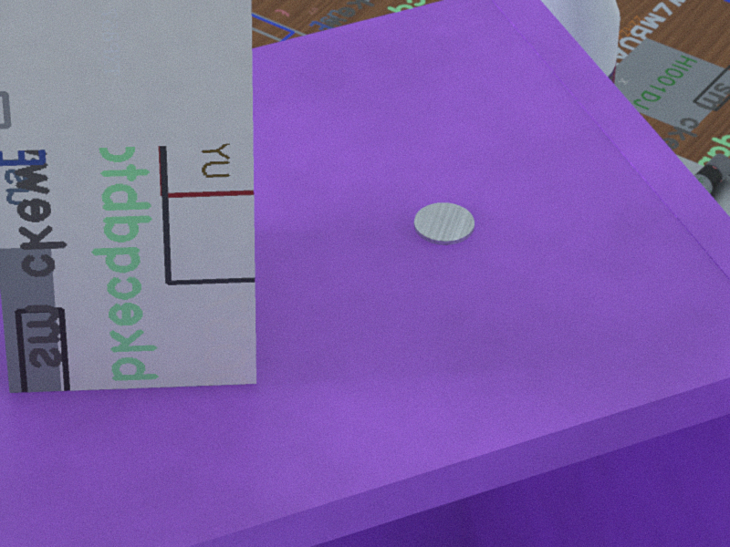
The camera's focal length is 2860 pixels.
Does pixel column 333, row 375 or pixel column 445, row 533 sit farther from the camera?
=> pixel column 445, row 533
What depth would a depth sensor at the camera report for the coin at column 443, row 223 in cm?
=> 89.7
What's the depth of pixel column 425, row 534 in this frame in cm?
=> 115.9
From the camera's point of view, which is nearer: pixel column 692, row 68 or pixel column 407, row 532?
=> pixel column 407, row 532
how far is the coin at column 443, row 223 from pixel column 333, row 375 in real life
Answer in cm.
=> 7.7
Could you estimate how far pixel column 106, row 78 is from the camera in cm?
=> 76.5
